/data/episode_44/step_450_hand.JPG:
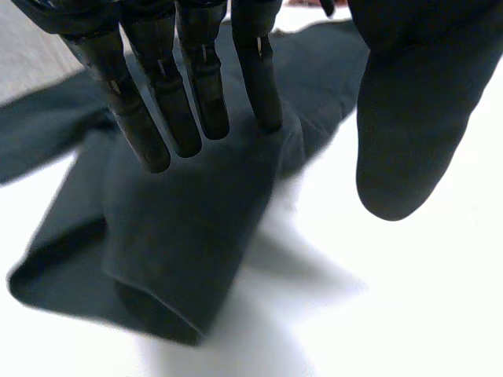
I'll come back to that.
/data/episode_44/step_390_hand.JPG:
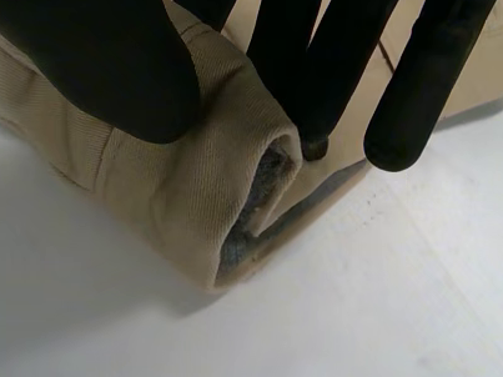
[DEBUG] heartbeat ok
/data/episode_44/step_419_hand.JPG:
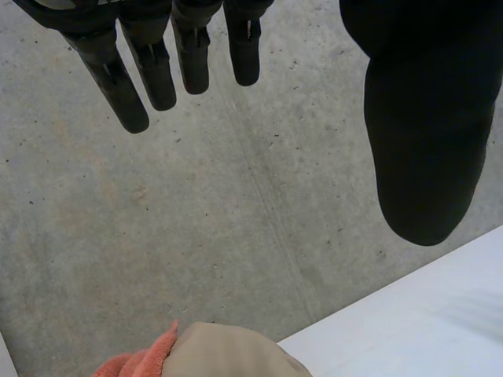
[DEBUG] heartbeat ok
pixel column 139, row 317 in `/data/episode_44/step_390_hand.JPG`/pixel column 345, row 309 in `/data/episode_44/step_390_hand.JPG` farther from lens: pixel column 345, row 309 in `/data/episode_44/step_390_hand.JPG`
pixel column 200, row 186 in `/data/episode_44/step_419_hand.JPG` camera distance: 66.7cm
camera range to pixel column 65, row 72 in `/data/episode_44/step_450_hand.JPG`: 65.6cm
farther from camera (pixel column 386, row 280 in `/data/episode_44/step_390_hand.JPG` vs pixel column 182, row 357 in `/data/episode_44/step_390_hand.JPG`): pixel column 386, row 280 in `/data/episode_44/step_390_hand.JPG`
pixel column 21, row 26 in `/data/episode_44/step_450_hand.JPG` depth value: 58.6cm
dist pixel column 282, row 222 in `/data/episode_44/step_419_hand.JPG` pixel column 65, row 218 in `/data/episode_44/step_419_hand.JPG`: 45.1cm
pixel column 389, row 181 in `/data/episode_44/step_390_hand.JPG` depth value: 24.0cm
